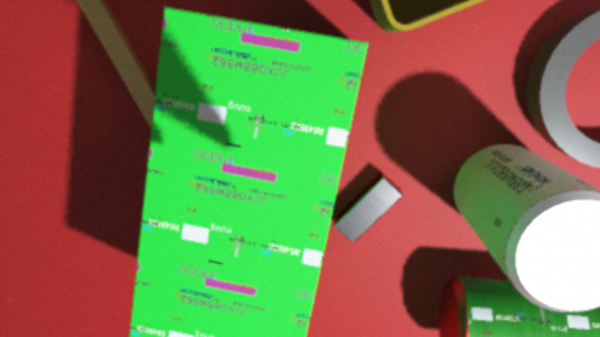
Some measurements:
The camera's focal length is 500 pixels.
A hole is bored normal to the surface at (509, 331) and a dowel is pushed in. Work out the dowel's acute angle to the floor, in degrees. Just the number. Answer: 63
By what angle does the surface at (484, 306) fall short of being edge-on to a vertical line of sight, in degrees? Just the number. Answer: 38
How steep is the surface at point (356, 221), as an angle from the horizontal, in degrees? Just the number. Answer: 0
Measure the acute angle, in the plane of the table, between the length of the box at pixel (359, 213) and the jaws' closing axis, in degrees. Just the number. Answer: 47
